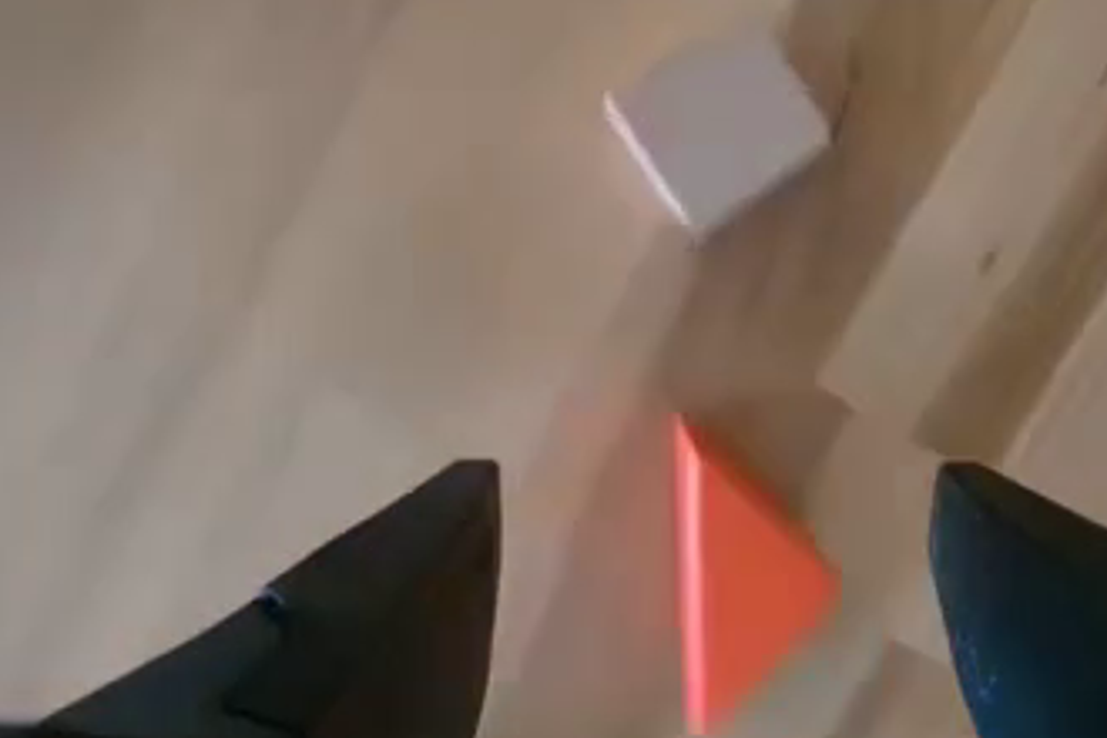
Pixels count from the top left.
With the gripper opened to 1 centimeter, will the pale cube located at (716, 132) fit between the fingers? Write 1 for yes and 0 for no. 0
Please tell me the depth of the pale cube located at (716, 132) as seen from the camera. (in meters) From the viewpoint of this photo, the pale cube located at (716, 132) is 0.186 meters away.
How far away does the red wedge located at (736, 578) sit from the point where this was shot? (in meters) The red wedge located at (736, 578) is at a depth of 0.208 meters.
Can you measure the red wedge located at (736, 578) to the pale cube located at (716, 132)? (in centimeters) The straight-line distance between the red wedge located at (736, 578) and the pale cube located at (716, 132) is 8.4 centimeters.
